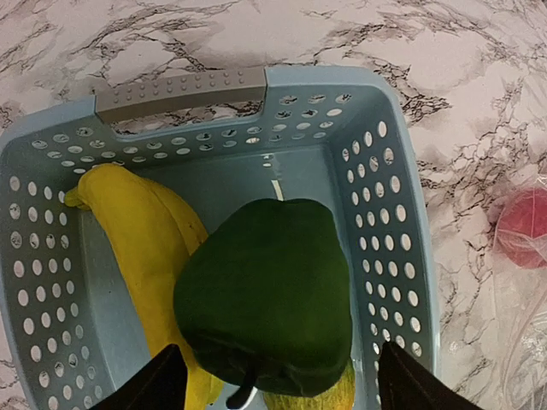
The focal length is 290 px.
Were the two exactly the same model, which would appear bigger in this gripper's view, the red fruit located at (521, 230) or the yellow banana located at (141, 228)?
The yellow banana
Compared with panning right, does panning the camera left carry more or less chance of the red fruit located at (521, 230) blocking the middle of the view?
Less
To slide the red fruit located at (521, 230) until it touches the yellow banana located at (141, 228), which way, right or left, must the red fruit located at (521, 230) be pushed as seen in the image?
Left
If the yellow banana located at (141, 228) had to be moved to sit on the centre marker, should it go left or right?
Right
